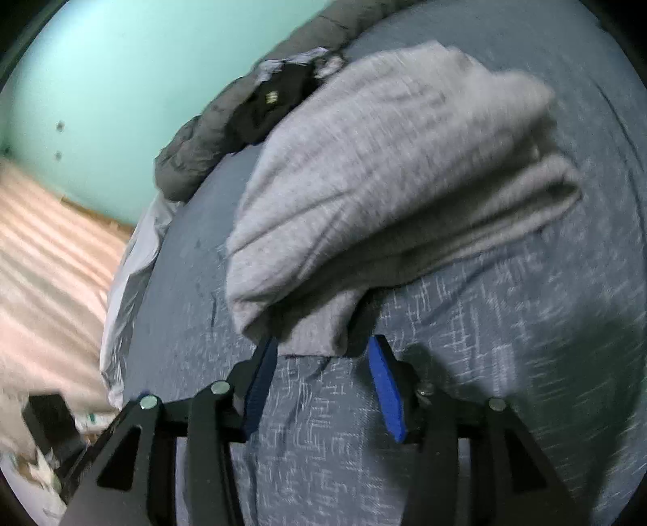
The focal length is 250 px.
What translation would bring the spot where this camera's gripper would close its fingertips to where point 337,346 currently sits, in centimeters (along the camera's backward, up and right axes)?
(-2.8, -0.7, 0.8)

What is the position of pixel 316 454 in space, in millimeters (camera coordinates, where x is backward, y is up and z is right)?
(-140, -120, -5)

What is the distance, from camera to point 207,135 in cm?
70.5

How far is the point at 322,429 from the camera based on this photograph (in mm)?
148

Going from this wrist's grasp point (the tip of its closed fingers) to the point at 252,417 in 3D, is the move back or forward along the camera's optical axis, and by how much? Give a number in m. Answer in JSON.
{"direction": "back", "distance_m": 0.057}

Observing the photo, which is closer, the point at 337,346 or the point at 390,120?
the point at 390,120

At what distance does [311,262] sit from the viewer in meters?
0.13

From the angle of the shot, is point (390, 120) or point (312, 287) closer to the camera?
point (390, 120)

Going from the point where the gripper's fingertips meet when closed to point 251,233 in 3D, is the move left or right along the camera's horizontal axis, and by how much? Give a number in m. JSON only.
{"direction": "left", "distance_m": 0.045}

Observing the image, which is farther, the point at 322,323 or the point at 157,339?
the point at 157,339

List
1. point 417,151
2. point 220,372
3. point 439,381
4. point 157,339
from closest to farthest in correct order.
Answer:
point 417,151
point 439,381
point 220,372
point 157,339

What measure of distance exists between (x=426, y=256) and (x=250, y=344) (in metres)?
0.19

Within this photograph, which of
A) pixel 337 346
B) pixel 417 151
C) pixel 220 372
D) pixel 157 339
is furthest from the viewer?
pixel 157 339

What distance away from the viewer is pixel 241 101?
0.62 metres

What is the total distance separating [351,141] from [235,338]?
235 mm

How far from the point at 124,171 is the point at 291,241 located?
178.3cm

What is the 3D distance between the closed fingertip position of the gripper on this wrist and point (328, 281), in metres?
0.04

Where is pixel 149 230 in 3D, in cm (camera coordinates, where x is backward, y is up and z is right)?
(-104.5, 24.9, -89.5)

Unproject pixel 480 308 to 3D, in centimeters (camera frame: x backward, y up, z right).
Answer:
(-11.8, -1.6, 8.7)

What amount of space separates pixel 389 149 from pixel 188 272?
19.49 inches

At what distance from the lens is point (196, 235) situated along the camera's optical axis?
1.839 feet

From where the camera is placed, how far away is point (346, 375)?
0.16 metres

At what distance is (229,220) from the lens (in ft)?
1.34

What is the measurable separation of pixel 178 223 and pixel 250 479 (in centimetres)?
100.3

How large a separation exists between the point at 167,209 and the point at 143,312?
2.179 feet

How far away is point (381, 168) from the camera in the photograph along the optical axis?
10.5 cm

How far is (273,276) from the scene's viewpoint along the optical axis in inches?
5.36
